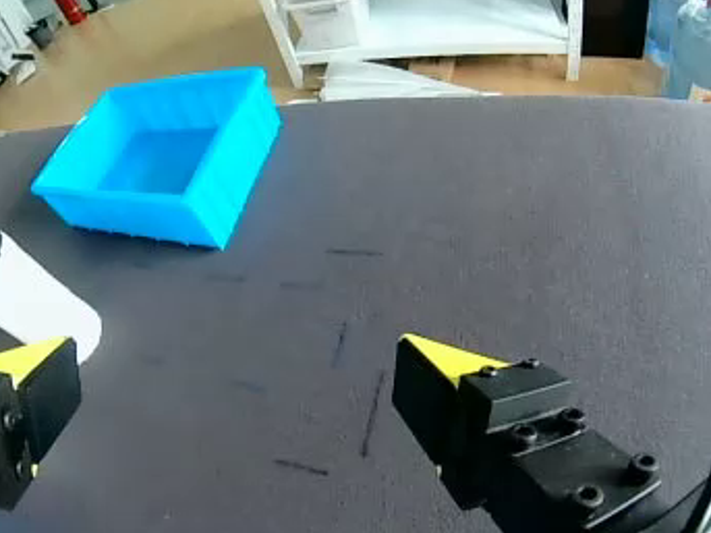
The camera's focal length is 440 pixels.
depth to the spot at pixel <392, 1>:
160.4 centimeters
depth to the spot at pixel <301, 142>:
41.2 centimeters
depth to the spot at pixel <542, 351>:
27.0 centimeters
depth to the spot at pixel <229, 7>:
243.3 centimeters
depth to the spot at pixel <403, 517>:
23.3 centimeters
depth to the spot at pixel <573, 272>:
29.3 centimeters
